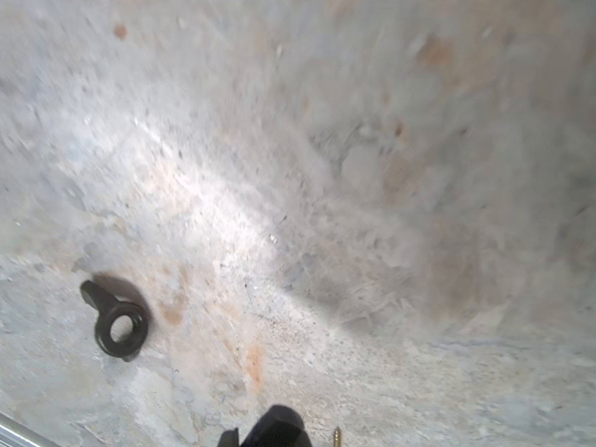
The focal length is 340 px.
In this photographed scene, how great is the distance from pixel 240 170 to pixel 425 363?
101mm

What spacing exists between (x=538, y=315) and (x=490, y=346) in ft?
0.06

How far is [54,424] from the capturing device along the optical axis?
0.565 ft

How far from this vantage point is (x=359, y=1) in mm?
94

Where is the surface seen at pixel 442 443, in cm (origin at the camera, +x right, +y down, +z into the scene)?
(6.6, 9.5, 15.2)

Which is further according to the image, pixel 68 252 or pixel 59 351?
pixel 59 351

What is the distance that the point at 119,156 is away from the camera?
0.11 meters

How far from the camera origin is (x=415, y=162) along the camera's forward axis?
4.24 inches

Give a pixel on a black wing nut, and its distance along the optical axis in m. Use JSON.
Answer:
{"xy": [278, 421], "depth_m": 0.082}

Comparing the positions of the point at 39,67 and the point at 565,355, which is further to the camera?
the point at 565,355

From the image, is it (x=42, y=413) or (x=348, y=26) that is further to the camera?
(x=42, y=413)

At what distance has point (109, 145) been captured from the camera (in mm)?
111

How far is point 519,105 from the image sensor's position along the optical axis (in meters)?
0.10

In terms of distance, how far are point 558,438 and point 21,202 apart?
0.24 meters

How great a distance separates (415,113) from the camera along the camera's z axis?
103 millimetres

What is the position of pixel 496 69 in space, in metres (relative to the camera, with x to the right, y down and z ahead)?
(0.051, -0.037, 0.098)

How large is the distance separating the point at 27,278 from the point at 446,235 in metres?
0.17

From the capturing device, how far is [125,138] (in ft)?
0.36
